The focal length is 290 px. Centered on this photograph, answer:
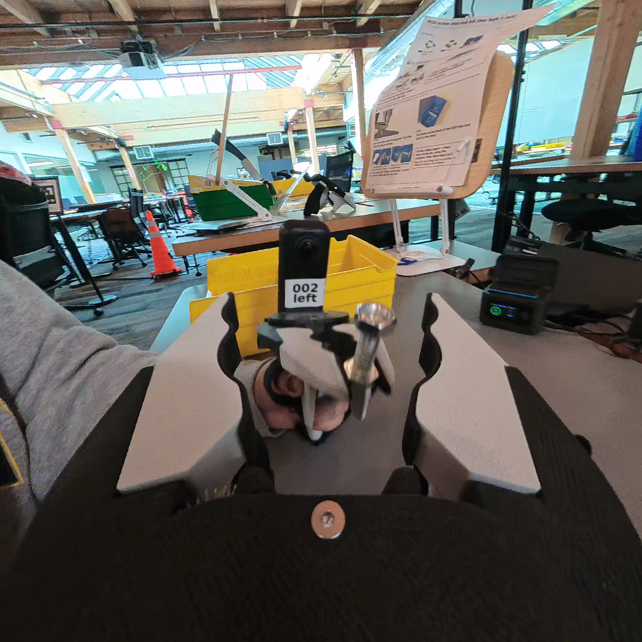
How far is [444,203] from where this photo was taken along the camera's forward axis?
0.614 metres

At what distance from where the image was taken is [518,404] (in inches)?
2.92

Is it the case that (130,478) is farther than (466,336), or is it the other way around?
(466,336)

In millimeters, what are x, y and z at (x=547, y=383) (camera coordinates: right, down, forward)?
(240, 65, 299)

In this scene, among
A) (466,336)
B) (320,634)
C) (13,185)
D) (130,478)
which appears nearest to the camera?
(320,634)

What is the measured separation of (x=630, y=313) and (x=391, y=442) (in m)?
0.405

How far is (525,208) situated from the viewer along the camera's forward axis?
2.093m

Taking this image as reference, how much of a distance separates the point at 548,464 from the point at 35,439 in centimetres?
37.6

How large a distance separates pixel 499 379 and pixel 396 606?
2.42 inches

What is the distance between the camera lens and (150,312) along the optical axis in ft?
8.247

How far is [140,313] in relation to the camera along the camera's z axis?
2.521 meters

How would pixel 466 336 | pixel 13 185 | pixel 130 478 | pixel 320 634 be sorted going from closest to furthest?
pixel 320 634 → pixel 130 478 → pixel 466 336 → pixel 13 185

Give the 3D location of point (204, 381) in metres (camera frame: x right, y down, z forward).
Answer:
(-0.032, 0.017, 0.085)

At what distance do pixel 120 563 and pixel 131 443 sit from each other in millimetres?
26

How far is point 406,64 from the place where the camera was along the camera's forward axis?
690 mm

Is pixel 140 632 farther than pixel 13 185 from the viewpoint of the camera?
No

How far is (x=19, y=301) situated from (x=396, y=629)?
0.407 metres

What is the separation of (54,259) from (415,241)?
343.7cm

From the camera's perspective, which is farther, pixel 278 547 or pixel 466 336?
pixel 466 336

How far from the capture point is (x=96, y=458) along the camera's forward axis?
0.218 feet

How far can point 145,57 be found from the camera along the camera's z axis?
14.040 feet

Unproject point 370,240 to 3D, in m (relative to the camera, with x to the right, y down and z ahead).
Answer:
(0.154, -0.246, 0.867)

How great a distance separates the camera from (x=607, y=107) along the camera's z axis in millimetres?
1953
